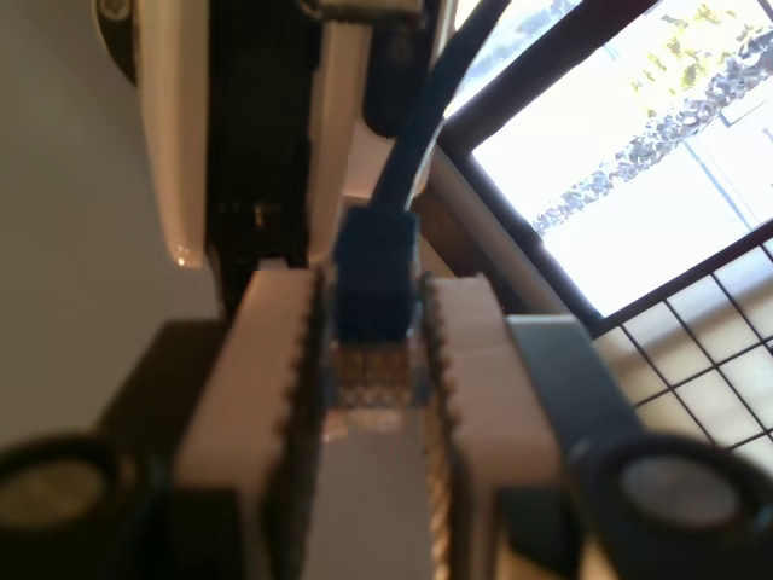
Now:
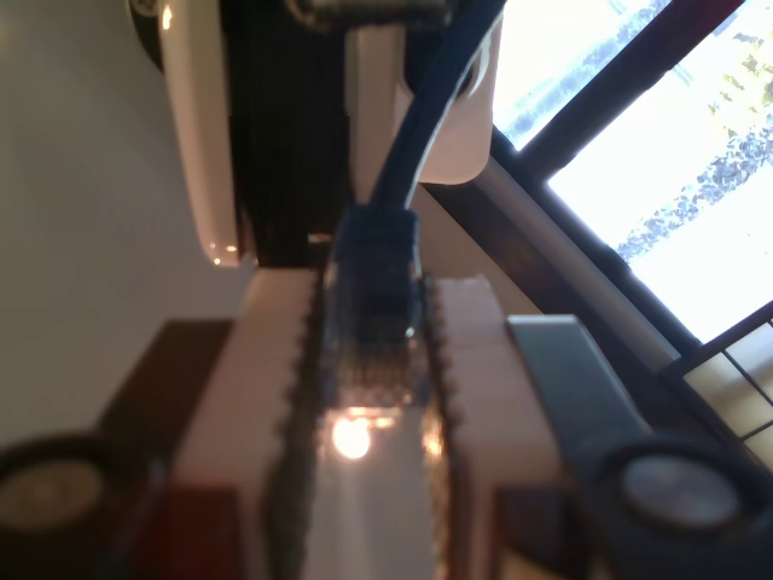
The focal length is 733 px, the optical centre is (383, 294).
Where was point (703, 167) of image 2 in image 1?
[622, 146]
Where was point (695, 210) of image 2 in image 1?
[609, 186]
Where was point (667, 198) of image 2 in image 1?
[585, 173]
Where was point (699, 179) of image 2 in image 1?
[617, 156]
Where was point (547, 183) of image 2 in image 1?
[472, 153]
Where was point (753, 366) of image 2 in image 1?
[646, 341]
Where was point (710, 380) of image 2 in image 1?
[610, 347]
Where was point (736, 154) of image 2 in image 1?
[652, 134]
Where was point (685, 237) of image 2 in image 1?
[599, 212]
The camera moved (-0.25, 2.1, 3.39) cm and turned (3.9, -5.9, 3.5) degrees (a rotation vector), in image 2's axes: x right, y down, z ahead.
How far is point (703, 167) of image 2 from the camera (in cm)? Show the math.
Match in image 1: (622, 146)
Lens distortion: small
Without the rotation = (622, 146) rotated by (-3.9, 5.9, -3.5) degrees = (697, 176)
Parallax in y = 176 − 167 = 9 px, too small to triangulate
Depth ≈ 240.4 cm
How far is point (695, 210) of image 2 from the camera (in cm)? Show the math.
Match in image 1: (609, 186)
Lens distortion: small
Without the rotation = (609, 186) rotated by (-3.9, 5.9, -3.5) degrees = (686, 217)
Parallax in x = 686 − 695 = -9 px, too small to triangulate
Depth ≈ 237.3 cm
